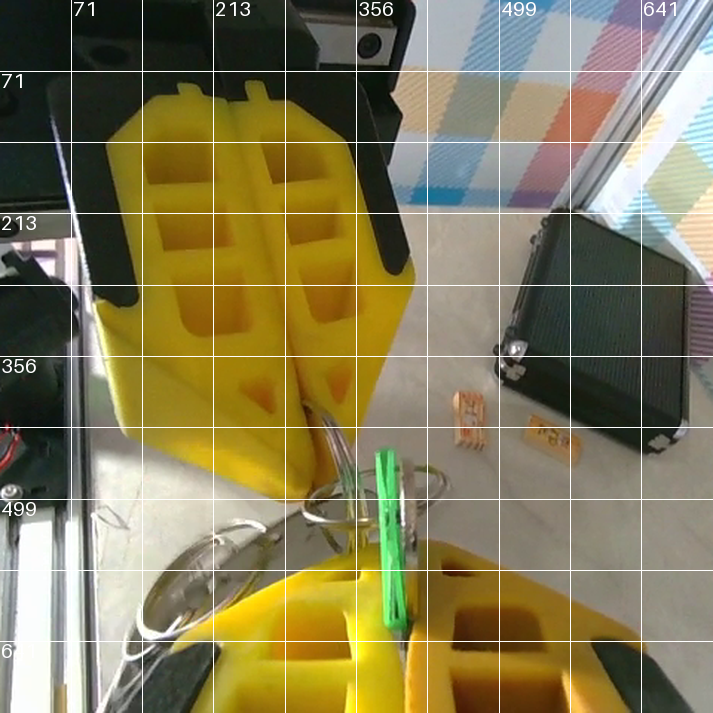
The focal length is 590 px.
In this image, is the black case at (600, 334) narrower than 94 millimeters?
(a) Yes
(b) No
(b)
